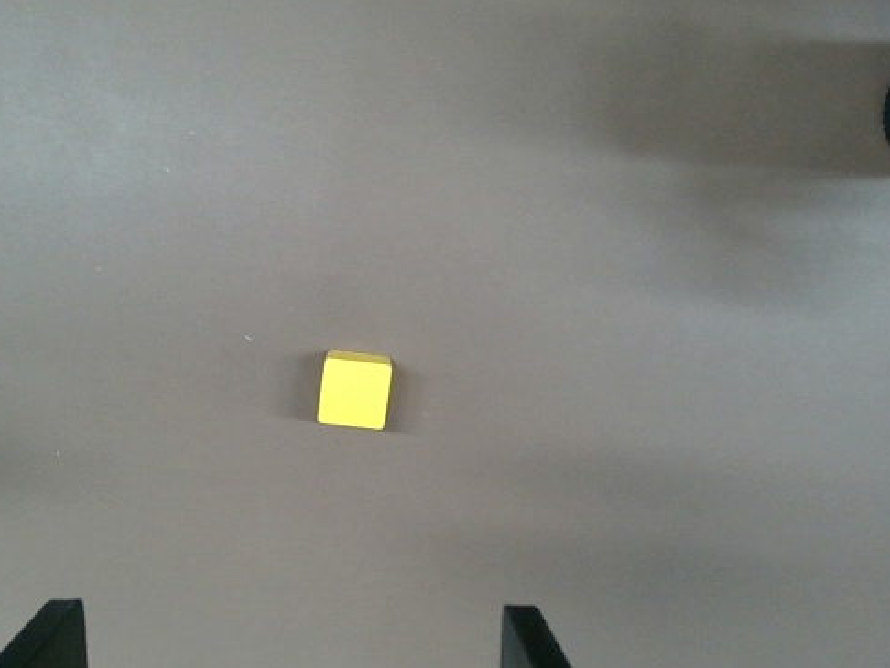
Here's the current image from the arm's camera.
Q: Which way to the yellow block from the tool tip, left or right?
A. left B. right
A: B
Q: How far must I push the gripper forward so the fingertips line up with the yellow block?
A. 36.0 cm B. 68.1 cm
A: A
